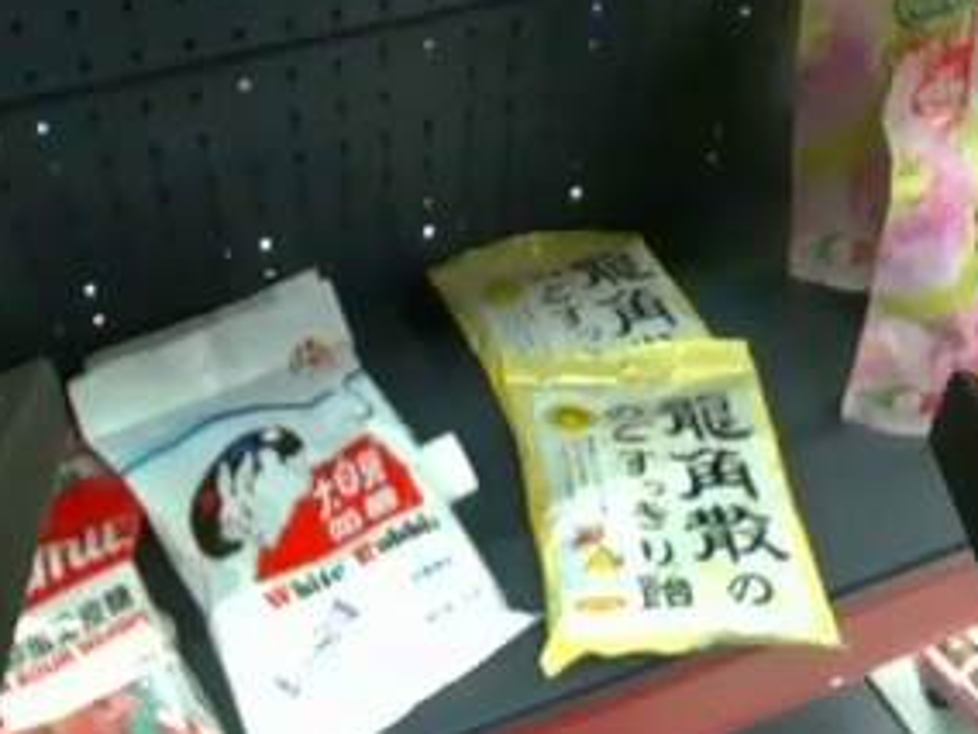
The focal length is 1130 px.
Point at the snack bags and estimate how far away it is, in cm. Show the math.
Position in the image: (649, 491)
Edge pixels: (530, 520), (786, 488)
Size in the image = √((786 − 530)² + (520 − 488)²) = 258 px
Real size ≈ 12.5 cm
Distance from the camera = focal length × real size ÷ size in the image = 1130 × 12.5 ÷ 258 = 54.7 cm
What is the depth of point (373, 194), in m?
0.629
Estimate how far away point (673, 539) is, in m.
0.524
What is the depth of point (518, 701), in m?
0.496
